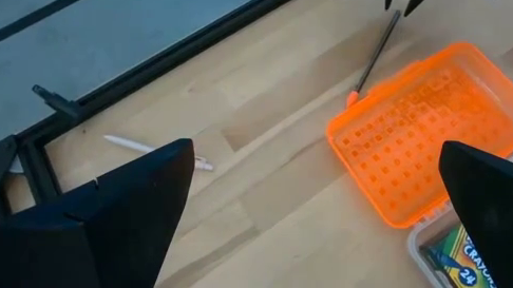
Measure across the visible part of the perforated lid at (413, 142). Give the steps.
Physical span ≈ 21.5 cm
Opposite edges: (358, 184), (503, 75)
Span in pixels = √((503 - 358)² + (184 - 75)²) = 181 px
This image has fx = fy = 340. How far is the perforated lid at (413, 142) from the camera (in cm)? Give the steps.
Depth = focal length × physical span / span in pixels = 340 × 21.5 / 181 = 40.4 cm
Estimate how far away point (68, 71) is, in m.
1.41
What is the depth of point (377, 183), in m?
0.38
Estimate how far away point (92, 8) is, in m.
1.54
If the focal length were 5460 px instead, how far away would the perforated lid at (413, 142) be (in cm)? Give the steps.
Depth = focal length × physical span / span in pixels = 5460 × 21.5 / 181 = 648.6 cm
